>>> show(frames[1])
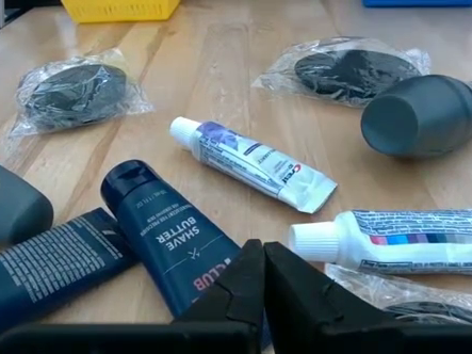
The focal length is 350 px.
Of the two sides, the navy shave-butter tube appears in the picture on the left.
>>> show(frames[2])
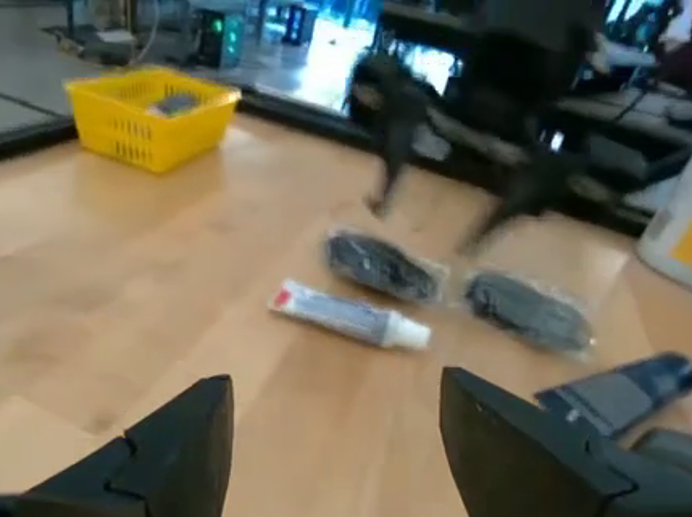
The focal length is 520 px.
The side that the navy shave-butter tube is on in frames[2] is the right.
